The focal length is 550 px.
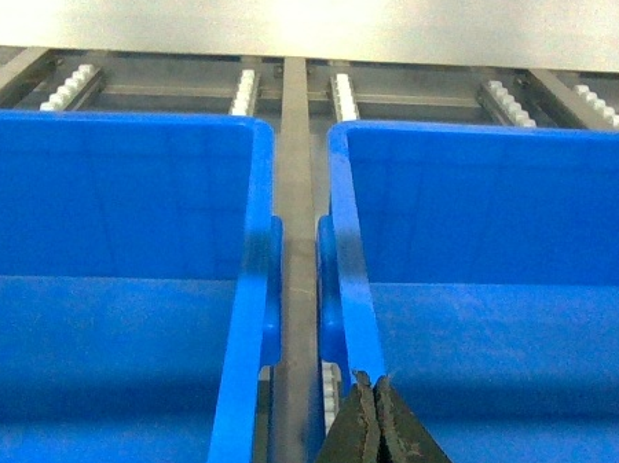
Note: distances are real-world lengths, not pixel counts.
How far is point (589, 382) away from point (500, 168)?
19.2 centimetres

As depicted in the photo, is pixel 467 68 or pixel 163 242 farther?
pixel 467 68

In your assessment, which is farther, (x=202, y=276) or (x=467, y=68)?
(x=467, y=68)

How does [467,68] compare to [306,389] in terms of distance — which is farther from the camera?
[467,68]

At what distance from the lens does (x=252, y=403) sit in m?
0.215

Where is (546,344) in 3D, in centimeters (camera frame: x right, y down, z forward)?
(20.6, 9.9, 46.9)

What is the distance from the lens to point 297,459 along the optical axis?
359 mm

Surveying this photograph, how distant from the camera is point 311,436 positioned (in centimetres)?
37.6

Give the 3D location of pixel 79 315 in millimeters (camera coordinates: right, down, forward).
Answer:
(-197, 73, 470)

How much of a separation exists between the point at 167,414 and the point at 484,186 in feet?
1.019

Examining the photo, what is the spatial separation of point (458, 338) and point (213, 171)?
0.249m

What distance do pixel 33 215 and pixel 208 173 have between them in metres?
0.155

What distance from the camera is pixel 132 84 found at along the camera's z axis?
104.7 cm

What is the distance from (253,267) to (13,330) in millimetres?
281

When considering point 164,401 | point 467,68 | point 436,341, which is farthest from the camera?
point 467,68

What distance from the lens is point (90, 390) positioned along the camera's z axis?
1.351 feet

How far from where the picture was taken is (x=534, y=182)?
46.2 cm

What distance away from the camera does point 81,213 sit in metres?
0.466

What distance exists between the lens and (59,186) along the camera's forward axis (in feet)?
1.477

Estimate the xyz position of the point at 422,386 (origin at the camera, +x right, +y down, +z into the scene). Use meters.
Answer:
(0.090, 0.124, 0.428)

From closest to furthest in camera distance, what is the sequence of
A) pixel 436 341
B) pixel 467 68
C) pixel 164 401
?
pixel 164 401 < pixel 436 341 < pixel 467 68

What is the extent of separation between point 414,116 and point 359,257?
81.4cm

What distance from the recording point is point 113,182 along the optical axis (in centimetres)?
44.9
